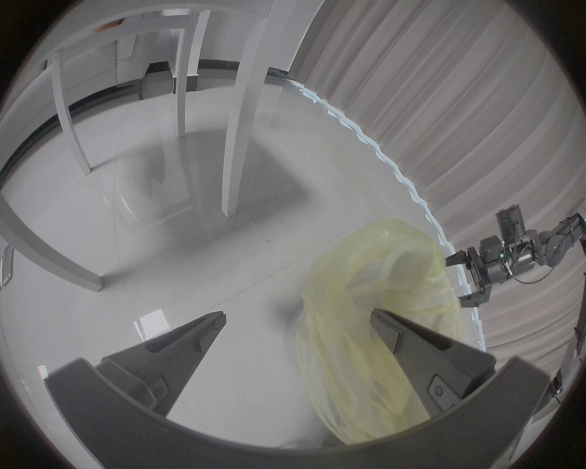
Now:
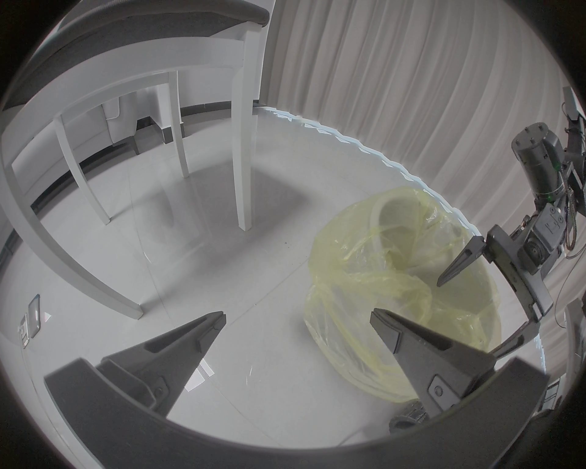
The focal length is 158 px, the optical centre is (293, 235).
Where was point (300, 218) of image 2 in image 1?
[292, 216]
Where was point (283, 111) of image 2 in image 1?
[310, 90]
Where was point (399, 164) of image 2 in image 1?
[410, 182]
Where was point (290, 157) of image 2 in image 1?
[302, 142]
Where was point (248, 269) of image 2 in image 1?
[220, 263]
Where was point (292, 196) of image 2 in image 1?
[291, 187]
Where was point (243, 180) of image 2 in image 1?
[235, 162]
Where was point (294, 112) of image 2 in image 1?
[321, 95]
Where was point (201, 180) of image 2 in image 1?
[197, 143]
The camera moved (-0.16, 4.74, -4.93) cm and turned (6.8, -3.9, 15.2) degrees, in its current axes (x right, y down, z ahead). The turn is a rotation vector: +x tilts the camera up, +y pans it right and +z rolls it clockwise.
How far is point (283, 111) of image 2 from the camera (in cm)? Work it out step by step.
Same point in image 1: (310, 90)
Lens distortion: too large to triangulate
Depth by eye ≈ 144.5 cm
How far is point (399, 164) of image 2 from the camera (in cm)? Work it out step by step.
Same point in image 1: (410, 182)
Lens distortion: too large to triangulate
Depth by eye ≈ 104.6 cm
